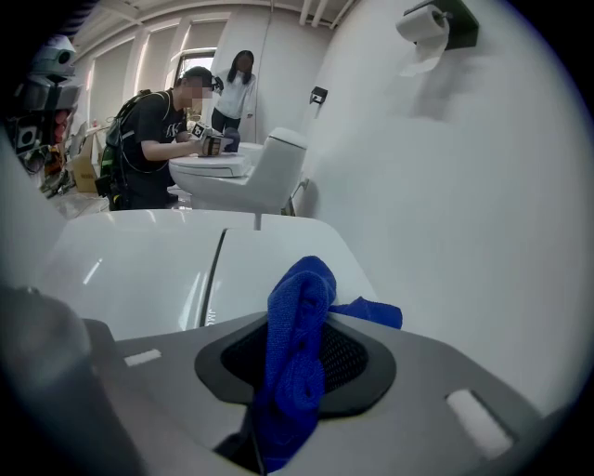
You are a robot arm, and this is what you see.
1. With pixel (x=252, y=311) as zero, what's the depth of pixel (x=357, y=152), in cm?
31.9 cm.
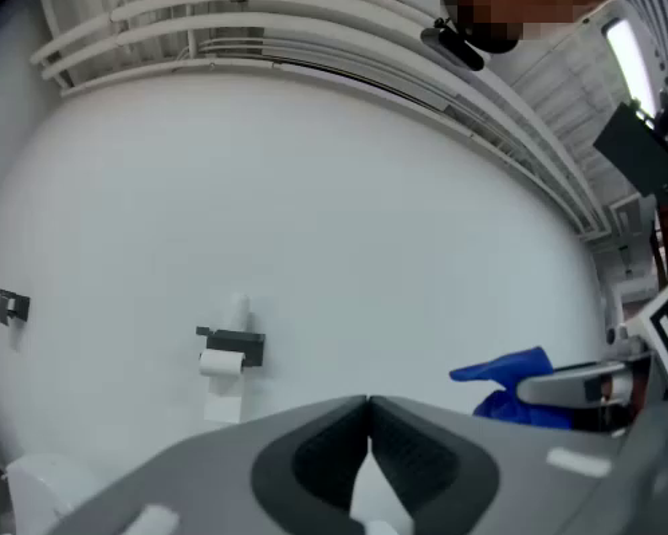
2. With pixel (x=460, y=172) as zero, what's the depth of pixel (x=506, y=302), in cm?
-22.7 cm.
